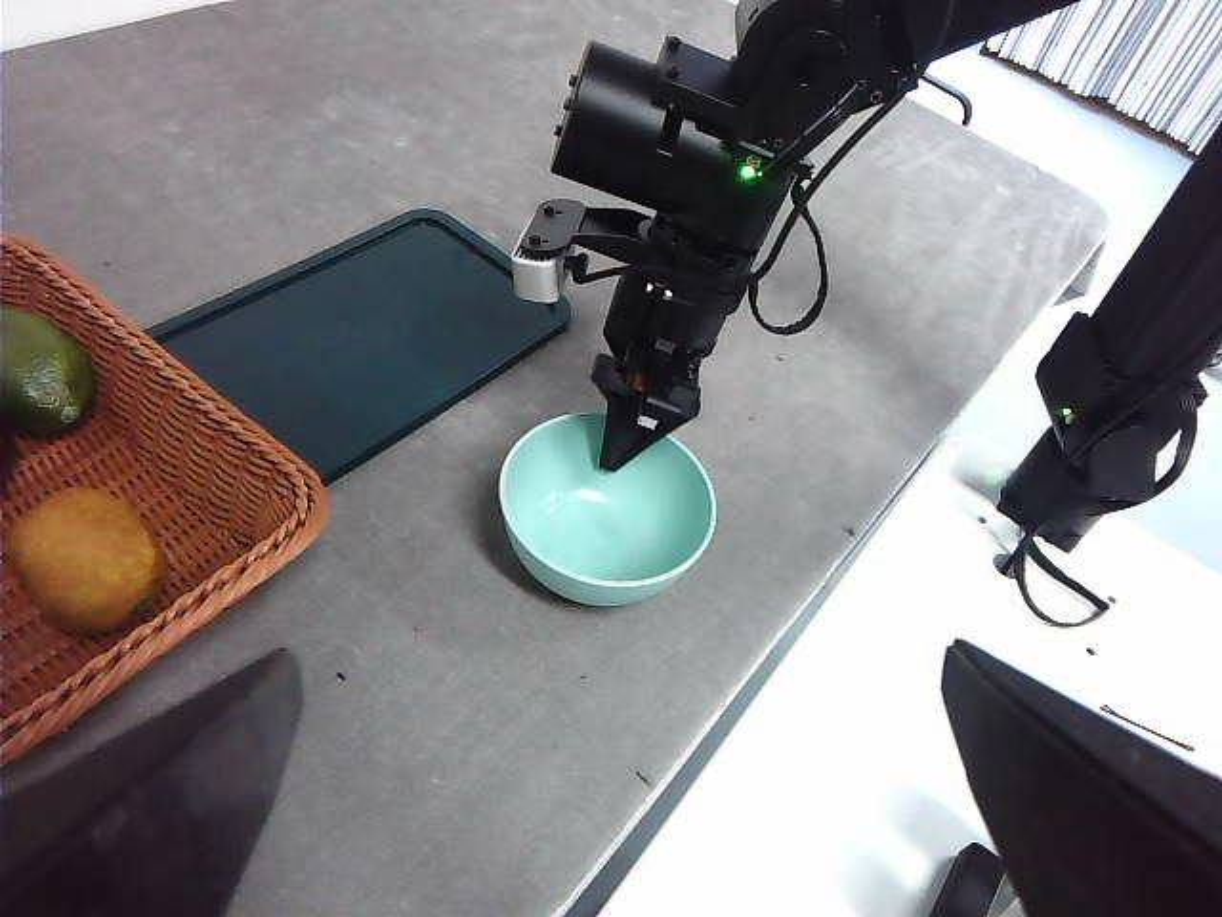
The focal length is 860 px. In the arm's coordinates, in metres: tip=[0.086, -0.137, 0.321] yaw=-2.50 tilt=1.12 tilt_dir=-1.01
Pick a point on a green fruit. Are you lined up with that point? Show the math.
Green fruit: at (41, 373)
Going straight down, the gripper lands: below the picture
Offset right in the picture ≈ -0.271 m
Offset up in the picture ≈ 0.279 m
Picture right, in the arm's axes = (cos(yaw), sin(yaw)) = (cos(-2.50), sin(-2.50)) = (-0.801, -0.598)
Picture up, in the arm's axes = (-sin(yaw), cos(yaw)) = (0.598, -0.801)
Move = offset right · picture right + offset up · picture up = -0.271 · (-0.801, -0.598) + 0.279 · (0.598, -0.801) = (0.384, -0.061) m
New position = tip + move = (0.086, -0.137) + (0.384, -0.061) = (0.470, -0.198) m
Length of the move = √(0.384² + (-0.061)²) = 0.389 m
Lined up (within 0.02 m)? 0.389 ≥ 0.02, so no
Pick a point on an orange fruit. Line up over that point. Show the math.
Orange fruit: at (81, 558)
Going straight down, the gripper lands: below the picture
Offset right in the picture ≈ -0.212 m
Offset up in the picture ≈ 0.174 m
Picture right, in the arm's axes = (cos(yaw), sin(yaw)) = (cos(-2.50), sin(-2.50)) = (-0.801, -0.598)
Picture up, in the arm's axes = (-sin(yaw), cos(yaw)) = (0.598, -0.801)
Move = offset right · picture right + offset up · picture up = -0.212 · (-0.801, -0.598) + 0.174 · (0.598, -0.801) = (0.274, -0.013) m
New position = tip + move = (0.086, -0.137) + (0.274, -0.013) = (0.360, -0.150) m
Length of the move = √(0.274² + (-0.013)²) = 0.274 m
Lined up to begin with (within 0.02 m)? 0.274 ≥ 0.02, so no
